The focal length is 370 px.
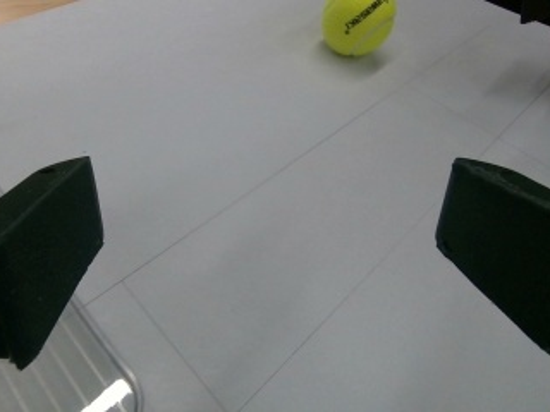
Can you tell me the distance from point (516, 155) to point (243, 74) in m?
0.239

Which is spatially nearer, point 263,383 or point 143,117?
point 263,383

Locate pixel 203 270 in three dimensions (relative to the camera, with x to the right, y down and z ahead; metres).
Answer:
(-0.040, 0.036, 0.206)

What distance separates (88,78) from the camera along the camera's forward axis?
294 mm

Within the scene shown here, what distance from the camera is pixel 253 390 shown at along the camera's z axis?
17.3 centimetres

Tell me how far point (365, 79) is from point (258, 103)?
0.375ft

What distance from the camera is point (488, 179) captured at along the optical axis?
0.269ft

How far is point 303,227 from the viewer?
23.8 centimetres

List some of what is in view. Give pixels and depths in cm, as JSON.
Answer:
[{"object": "ball", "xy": [360, 24], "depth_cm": 33.0}]

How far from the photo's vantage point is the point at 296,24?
403 mm

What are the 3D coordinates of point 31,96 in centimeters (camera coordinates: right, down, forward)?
(-18.7, -8.4, 26.9)

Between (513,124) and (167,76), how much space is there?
0.308 meters

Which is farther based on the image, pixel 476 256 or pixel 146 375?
pixel 146 375

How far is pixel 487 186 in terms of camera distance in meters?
0.082

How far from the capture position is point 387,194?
10.60 inches

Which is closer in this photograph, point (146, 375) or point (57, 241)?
point (57, 241)

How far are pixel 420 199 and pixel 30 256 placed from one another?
25.4 centimetres

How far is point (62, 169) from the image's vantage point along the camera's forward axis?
79 mm
